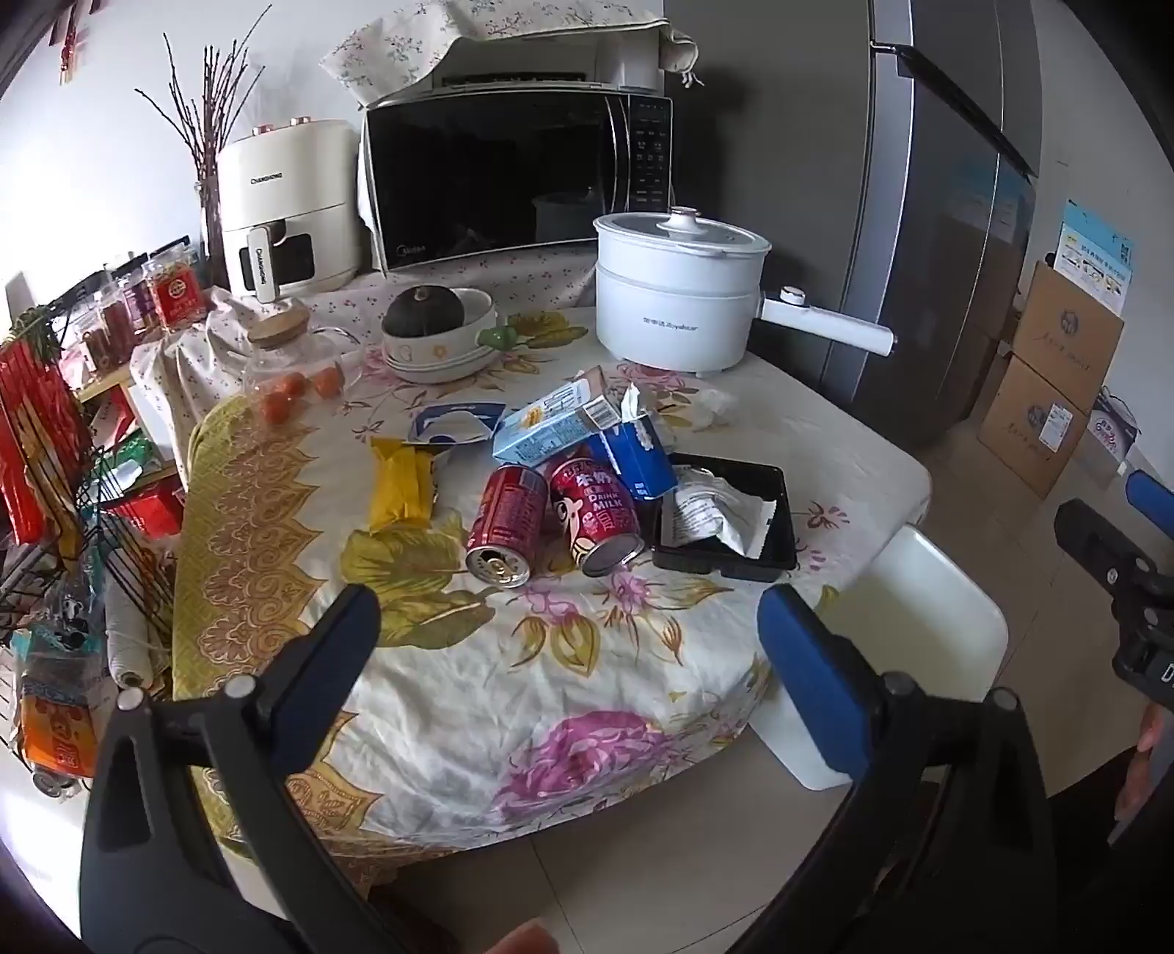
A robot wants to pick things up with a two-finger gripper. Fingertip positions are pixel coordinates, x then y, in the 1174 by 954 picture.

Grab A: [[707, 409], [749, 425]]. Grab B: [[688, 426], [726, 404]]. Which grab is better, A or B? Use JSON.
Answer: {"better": "B", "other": "finger_hits_object"}

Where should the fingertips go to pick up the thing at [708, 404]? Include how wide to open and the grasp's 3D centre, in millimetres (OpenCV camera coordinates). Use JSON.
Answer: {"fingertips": [[688, 412], [739, 424]], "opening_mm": 59, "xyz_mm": [162, -49, 481]}

